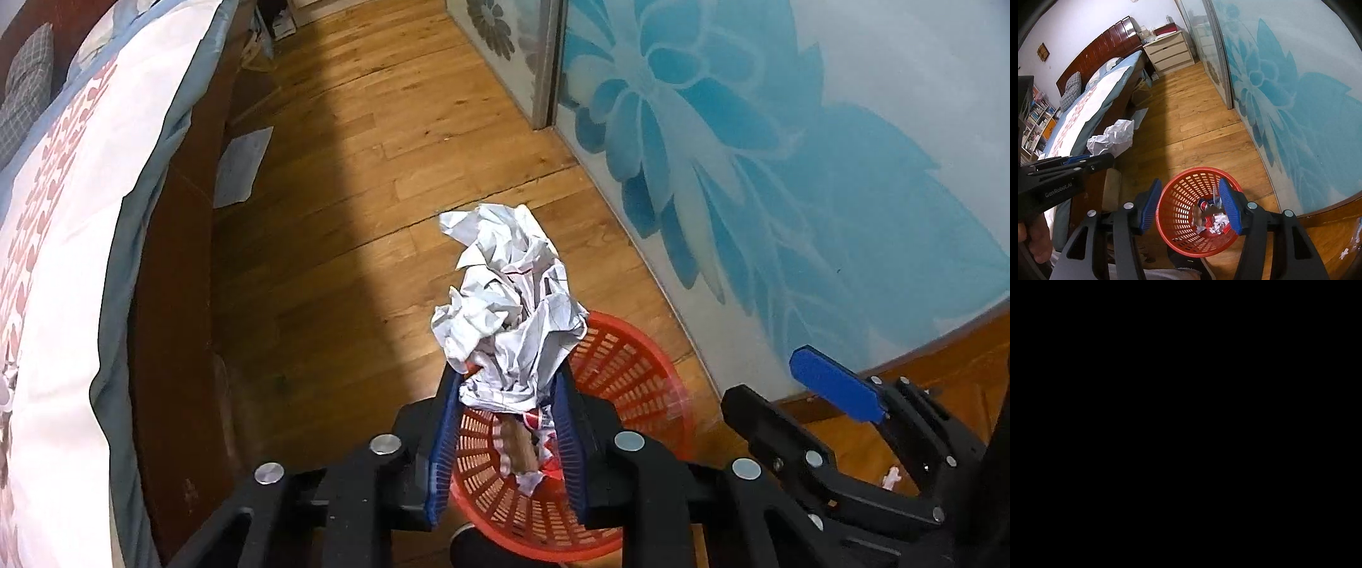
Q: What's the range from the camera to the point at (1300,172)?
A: approximately 268 millimeters
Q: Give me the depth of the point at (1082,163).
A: approximately 94 millimeters
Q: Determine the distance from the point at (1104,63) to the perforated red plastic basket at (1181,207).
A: approximately 2035 millimeters
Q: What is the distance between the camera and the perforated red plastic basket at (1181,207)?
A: approximately 490 millimeters
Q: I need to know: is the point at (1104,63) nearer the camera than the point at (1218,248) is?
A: no
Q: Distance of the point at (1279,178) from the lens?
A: approximately 418 millimeters
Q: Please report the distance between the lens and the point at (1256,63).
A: approximately 316 millimeters
